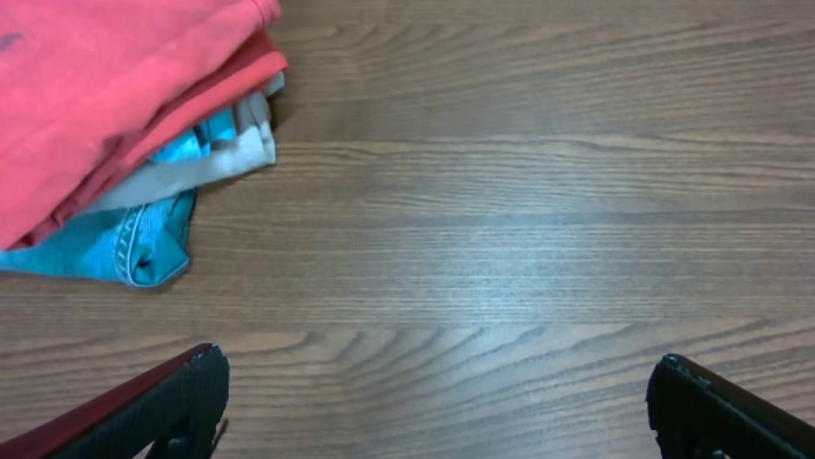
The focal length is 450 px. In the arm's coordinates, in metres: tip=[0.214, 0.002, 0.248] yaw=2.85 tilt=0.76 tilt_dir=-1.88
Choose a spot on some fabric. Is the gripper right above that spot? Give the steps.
Fabric: at (120, 246)
Where the gripper would land: (431, 358)
Offset right in the picture ≈ -0.229 m
Offset up in the picture ≈ 0.074 m
Picture right, in the arm's axes = (cos(yaw), sin(yaw)) = (cos(2.85), sin(2.85)) = (-0.958, 0.287)
Picture up, in the arm's axes = (-sin(yaw), cos(yaw)) = (-0.287, -0.958)
Move = offset right * picture right + offset up * picture up = -0.229 * (-0.958, 0.287) + 0.074 * (-0.287, -0.958) = (0.198, -0.137) m
New position = tip + move = (0.214, 0.002) + (0.198, -0.137) = (0.412, -0.135) m
Length of the move = sqrt(0.198^2 + (-0.137)^2) = 0.241 m
Lined up (within 0.02 m)? 0.241 >= 0.02, so no
